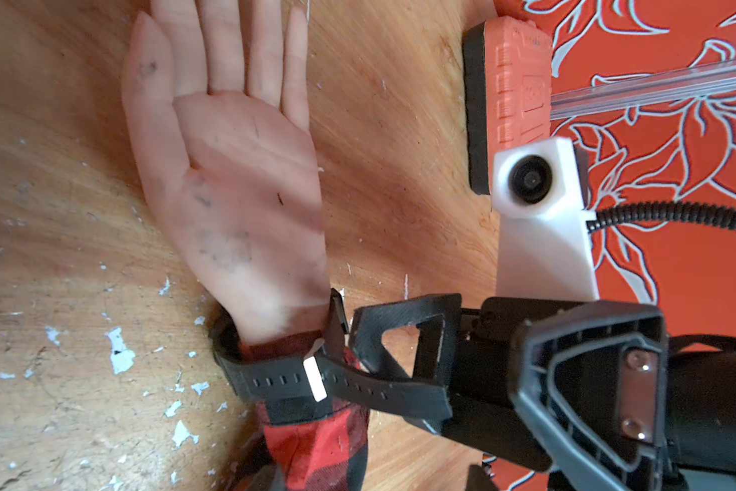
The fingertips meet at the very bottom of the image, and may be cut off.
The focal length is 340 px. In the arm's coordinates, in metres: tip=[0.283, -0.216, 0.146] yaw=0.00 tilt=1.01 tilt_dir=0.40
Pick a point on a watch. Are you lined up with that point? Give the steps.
Watch: pixel (280, 380)
Where the gripper would land, going straight down: (158, 379)
Gap right in the picture ≈ 0.028 m
Gap up in the picture ≈ 0.003 m
Picture right, in the arm's axes = (cos(yaw), sin(yaw)) = (cos(0.00), sin(0.00)) = (1.000, 0.000)
Picture up, in the arm's axes = (-sin(yaw), cos(yaw)) = (0.000, 1.000)
Move = gap right × picture right + gap up × picture up = 0.028 × (1.000, 0.000) + 0.003 × (0.000, 1.000) = (0.028, 0.003) m
New position = tip + move = (0.283, -0.216) + (0.028, 0.003) = (0.311, -0.213) m
Length of the move = √(0.028² + 0.003²) = 0.028 m
Lined up (within 0.02 m)? 0.028 ≥ 0.02, so no
